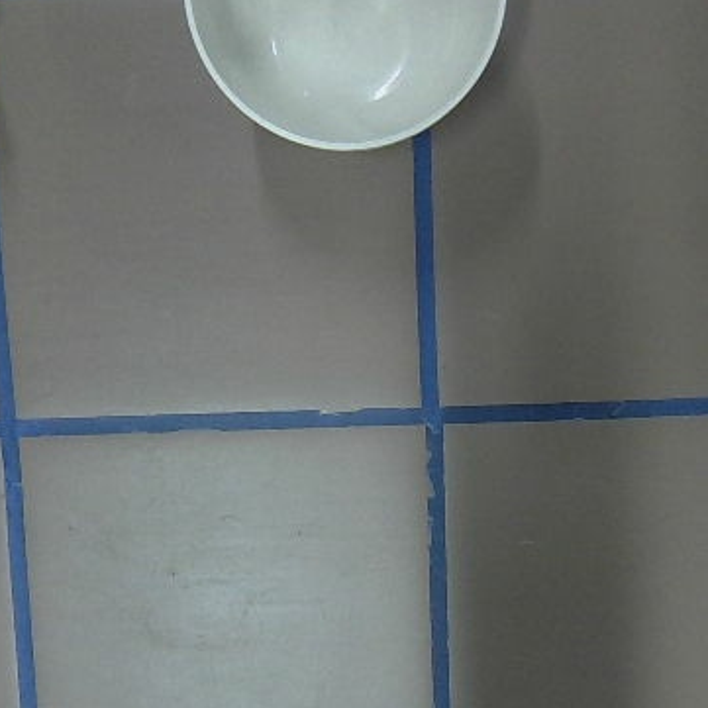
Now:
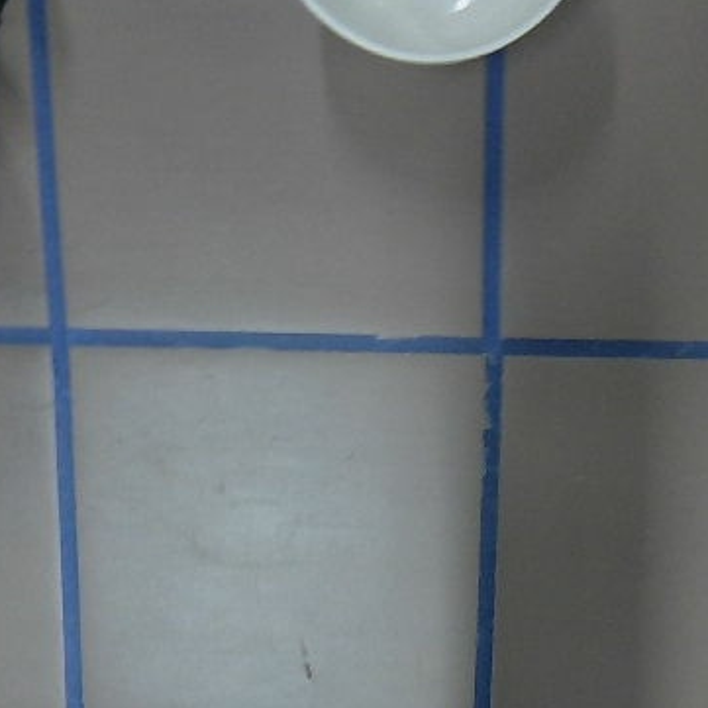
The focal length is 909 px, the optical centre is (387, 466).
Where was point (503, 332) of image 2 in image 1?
[442, 401]
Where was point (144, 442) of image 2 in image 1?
[95, 527]
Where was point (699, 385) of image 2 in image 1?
[637, 444]
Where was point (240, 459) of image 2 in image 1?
[191, 540]
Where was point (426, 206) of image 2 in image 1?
[360, 285]
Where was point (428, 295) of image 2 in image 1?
[367, 370]
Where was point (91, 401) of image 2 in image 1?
[41, 489]
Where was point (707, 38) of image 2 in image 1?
[617, 115]
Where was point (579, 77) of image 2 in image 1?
[499, 157]
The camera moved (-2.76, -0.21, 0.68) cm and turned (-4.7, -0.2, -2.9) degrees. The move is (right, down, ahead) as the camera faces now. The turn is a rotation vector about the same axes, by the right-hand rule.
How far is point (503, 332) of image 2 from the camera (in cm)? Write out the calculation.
Match in image 1: (442, 401)
Lens distortion: small
Corrected for the turn = (442, 401) rotated by (4.7, 0.2, 2.9) degrees = (451, 328)
Parallax in x = 451 − 503 = -52 px
Pixels from centre = 451 − 387 = 64 px
Depth = (focal length × move right − pixels from centre × move ahead) / parallax = (909 × (-2.76) − 64 × 0.68) / (-52) = (-2508.84 − 43.52) / (-52) = -2552.36 / (-52) = 49.1 cm
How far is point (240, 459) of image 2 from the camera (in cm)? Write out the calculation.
Match in image 1: (191, 540)
Lens distortion: small
Corrected for the turn = (191, 540) rotated by (4.7, 0.2, 2.9) degrees = (193, 455)
Parallax in x = 193 − 240 = -47 px
Pixels from centre = 193 − 387 = -194 px
Depth = (focal length × move right − pixels from centre × move ahead) / parallax = (909 × (-2.76) − (-194) × 0.68) / (-47) = (-2508.84 − (-131.92)) / (-47) = -2376.92 / (-47) = 50.6 cm
